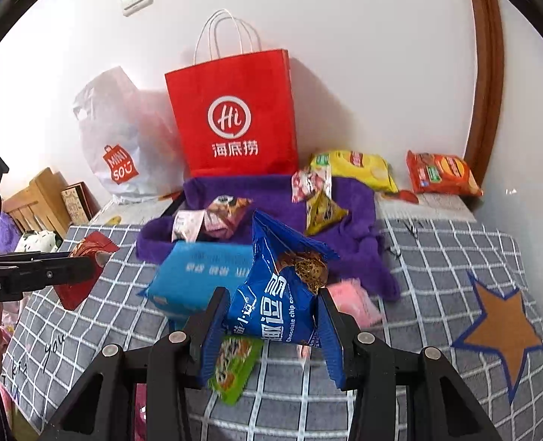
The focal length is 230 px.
Range to the spot at (198, 49)?
[A] 20.5 cm
[B] 38.6 cm
[C] 72.7 cm
[D] 136.9 cm

[B] 38.6 cm

distance camera the spot at (340, 346)
[A] 3.5 cm
[B] 28.1 cm
[C] 14.1 cm
[D] 7.0 cm

[D] 7.0 cm

Camera distance of the spot at (302, 360)?
[A] 19.7 cm
[B] 69.8 cm
[C] 37.1 cm
[D] 131.6 cm

[A] 19.7 cm

Say how far the spot at (135, 259) is from the spot at (249, 172).
[A] 163.0 cm
[B] 89.7 cm
[C] 49.4 cm
[D] 27.2 cm

[D] 27.2 cm

